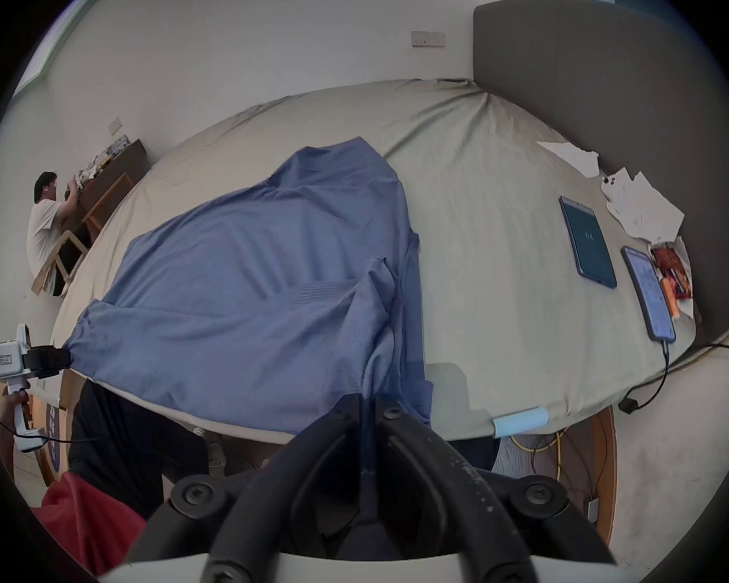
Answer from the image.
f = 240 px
(1) What's the z-distance of the spot at pixel column 376, row 382 from the camera? Measure in cm. Tell me briefly.
Solution: The spot at pixel column 376, row 382 sits about 10.9 cm away.
(2) What distance is there between the spot at pixel column 410, row 186 and the spot at pixel column 497, row 198? Measure in cm. Tell me briefly.
Solution: Straight line: 13.3 cm.
(3) The spot at pixel column 254, row 110 is how far from the camera? Measure in cm. Tell me briefly.
Solution: I'd estimate 95.9 cm.
(4) Depth check: which is nearer the camera, the spot at pixel column 424, row 245 or the spot at pixel column 245, row 117? Tell me briefly.
Solution: Pretty sure it's the spot at pixel column 424, row 245.
(5) Depth of the spot at pixel column 333, row 193 from the viewer? Measure in cm. Tell me briefly.
Solution: It's 31.3 cm away.
(6) Depth of the spot at pixel column 497, row 198 from the viewer? Measure in cm. Tell me briefly.
Solution: Somewhere near 29.4 cm.
